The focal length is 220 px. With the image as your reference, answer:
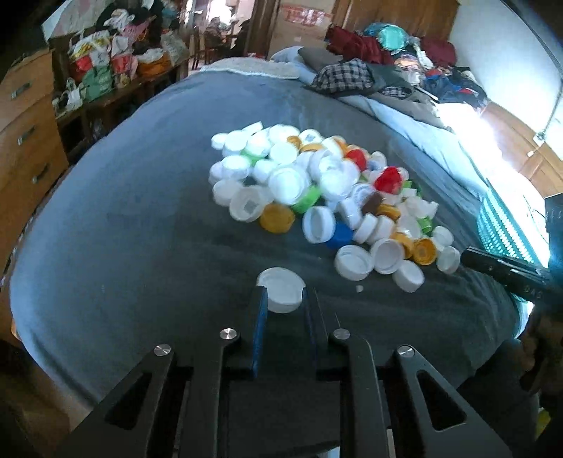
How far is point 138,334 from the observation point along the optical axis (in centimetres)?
10.8

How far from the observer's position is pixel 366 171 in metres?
0.247

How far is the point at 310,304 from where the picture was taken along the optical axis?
0.103 m

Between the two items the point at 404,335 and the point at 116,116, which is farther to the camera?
the point at 116,116

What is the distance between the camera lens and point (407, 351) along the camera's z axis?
66mm

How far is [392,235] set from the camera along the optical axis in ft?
0.600

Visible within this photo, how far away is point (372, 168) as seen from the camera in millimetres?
252

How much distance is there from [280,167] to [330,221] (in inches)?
3.03

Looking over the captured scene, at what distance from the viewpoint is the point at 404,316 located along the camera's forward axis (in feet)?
0.508

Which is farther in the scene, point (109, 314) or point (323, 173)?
point (323, 173)

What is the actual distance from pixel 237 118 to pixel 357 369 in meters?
0.396

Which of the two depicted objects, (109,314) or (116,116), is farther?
(116,116)

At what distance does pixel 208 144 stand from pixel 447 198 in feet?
1.557

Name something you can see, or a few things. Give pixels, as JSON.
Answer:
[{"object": "plain white cap", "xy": [280, 286]}]

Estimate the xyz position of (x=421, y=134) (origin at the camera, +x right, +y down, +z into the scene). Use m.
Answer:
(0.480, -0.359, 0.567)

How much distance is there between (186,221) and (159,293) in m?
0.070

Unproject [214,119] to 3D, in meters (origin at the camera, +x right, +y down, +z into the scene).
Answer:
(-0.117, -0.206, 0.323)

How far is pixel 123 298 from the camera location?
0.393 feet
